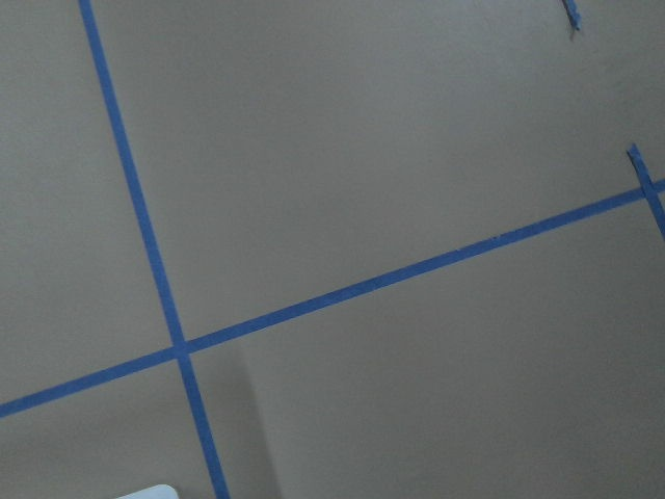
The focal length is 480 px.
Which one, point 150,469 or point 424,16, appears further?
point 424,16

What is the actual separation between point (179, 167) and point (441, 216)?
21.8cm

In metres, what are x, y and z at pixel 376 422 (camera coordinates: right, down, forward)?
(0.034, 0.131, 0.373)

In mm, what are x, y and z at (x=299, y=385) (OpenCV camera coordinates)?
(-26, 103, 377)

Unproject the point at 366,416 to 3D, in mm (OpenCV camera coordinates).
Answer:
(26, 127, 374)

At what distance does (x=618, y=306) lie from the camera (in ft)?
1.263

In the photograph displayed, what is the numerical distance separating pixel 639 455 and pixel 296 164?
35.2cm

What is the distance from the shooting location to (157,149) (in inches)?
15.72

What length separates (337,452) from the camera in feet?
1.215

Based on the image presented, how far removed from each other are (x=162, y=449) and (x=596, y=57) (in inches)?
18.83

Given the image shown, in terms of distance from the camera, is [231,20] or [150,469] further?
[231,20]

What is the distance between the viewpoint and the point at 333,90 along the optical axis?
0.406 m

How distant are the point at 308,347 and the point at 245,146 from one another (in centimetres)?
17.2

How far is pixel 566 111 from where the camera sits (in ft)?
1.328

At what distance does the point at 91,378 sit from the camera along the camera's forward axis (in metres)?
0.377

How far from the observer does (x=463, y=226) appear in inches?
15.46

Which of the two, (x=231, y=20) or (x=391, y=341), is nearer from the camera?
(x=391, y=341)

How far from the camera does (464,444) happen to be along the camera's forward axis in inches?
14.62

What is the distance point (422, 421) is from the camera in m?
0.373

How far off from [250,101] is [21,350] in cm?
27.1

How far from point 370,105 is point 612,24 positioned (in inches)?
8.76
